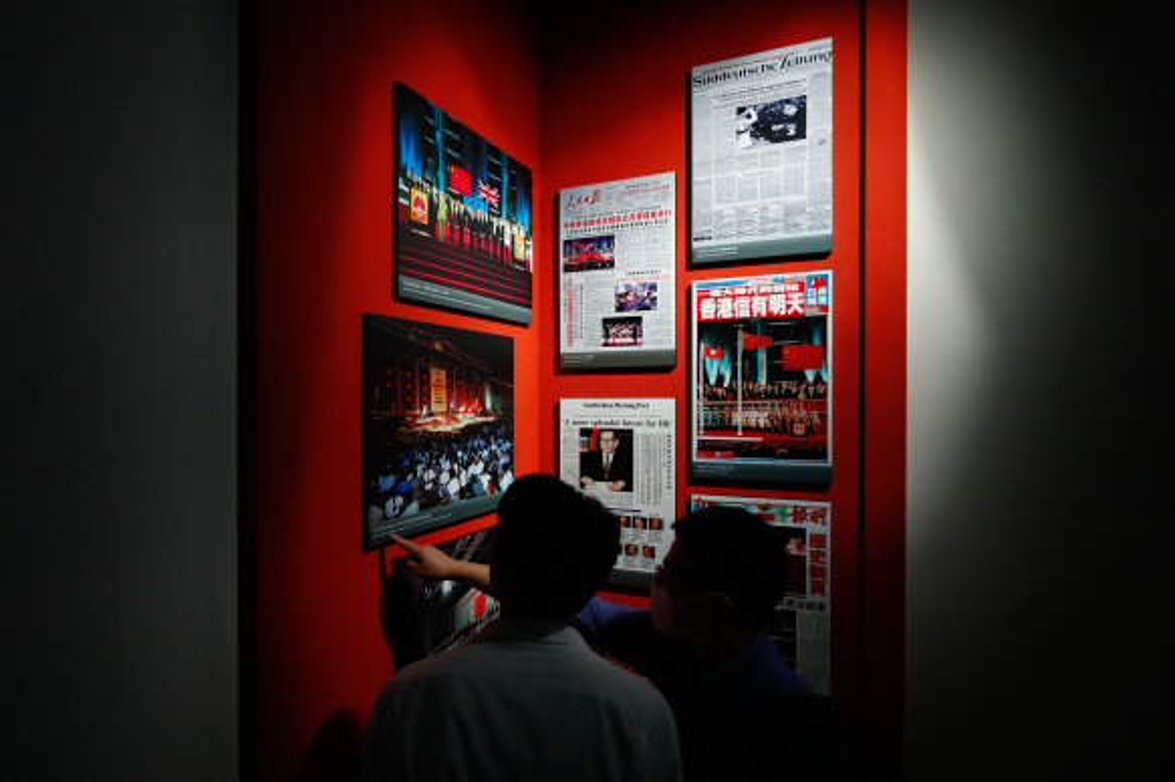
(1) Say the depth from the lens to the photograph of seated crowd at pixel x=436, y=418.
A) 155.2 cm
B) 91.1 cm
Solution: A
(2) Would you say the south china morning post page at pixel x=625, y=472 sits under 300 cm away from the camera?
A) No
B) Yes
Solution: B
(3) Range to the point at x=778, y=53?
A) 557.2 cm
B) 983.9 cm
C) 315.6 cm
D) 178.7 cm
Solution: D
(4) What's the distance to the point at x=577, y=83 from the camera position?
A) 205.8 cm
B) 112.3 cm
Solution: A
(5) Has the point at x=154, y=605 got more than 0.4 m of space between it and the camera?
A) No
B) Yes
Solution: B
